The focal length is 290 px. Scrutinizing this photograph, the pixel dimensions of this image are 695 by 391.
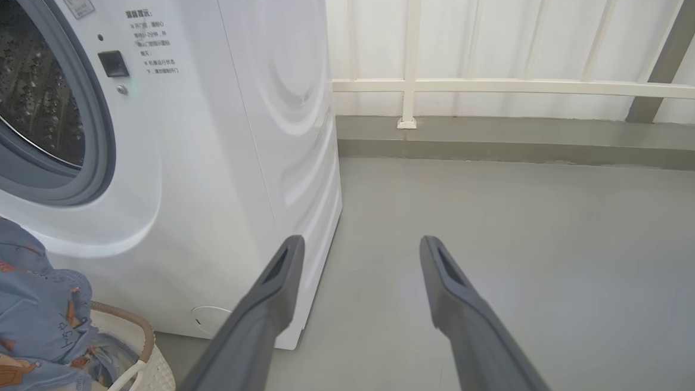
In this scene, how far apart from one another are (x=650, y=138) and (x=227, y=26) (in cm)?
130.8

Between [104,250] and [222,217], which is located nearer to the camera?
[222,217]

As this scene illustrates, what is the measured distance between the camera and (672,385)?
0.40 metres

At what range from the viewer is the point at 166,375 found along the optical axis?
0.41m

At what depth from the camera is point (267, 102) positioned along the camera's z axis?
0.34 metres

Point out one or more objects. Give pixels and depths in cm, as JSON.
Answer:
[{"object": "white railing", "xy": [508, 87], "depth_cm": 94.9}, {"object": "clothes", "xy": [19, 304], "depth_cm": 27.7}, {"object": "basket", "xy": [144, 365], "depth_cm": 35.6}]

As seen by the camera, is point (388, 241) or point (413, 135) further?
point (413, 135)

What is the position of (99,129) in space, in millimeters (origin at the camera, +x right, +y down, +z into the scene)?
(-248, -66, 292)

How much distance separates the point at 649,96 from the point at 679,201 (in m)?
0.39

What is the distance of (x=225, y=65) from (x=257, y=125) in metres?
0.07

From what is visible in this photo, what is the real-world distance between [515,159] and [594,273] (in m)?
0.51

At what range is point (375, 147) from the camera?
3.532 ft

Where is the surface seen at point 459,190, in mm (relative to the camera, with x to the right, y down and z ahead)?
(334, -15, 883)

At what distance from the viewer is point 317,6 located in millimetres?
479

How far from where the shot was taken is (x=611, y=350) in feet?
1.49

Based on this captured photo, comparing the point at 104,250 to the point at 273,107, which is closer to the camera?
the point at 273,107

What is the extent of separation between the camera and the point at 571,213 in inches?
29.64

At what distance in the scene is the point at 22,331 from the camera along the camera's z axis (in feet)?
0.91
